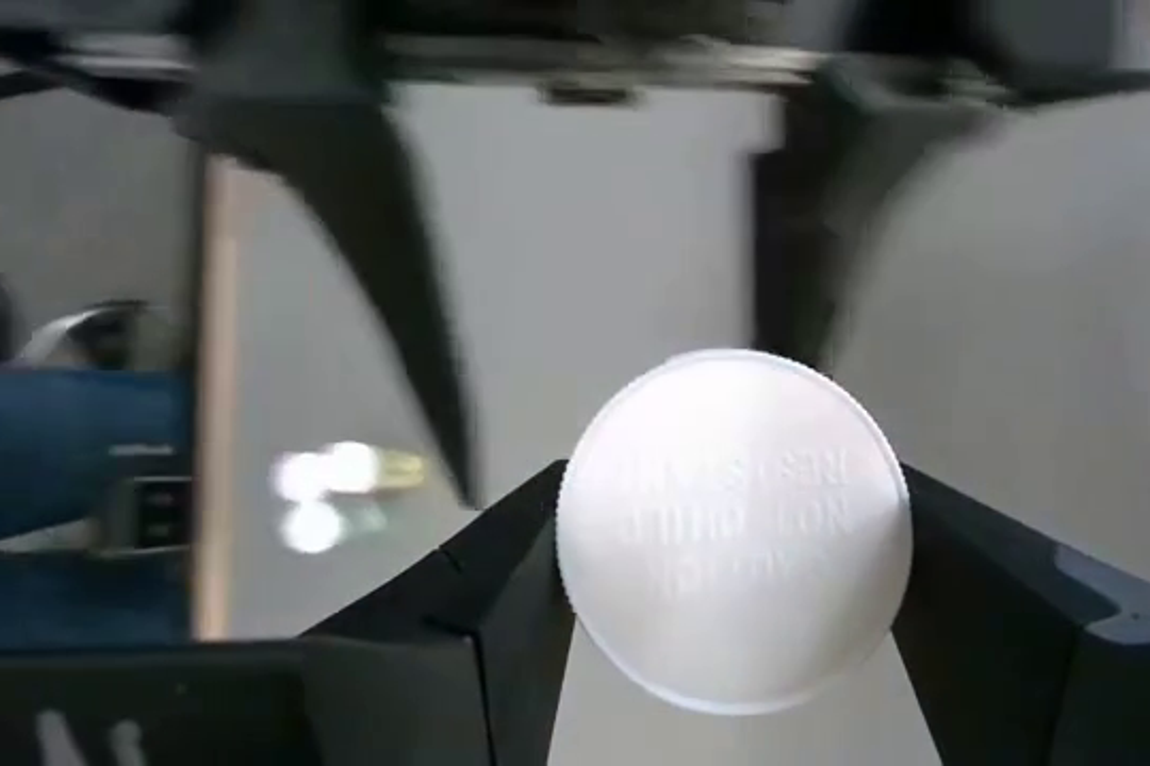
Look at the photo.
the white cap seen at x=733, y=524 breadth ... 4.4 centimetres
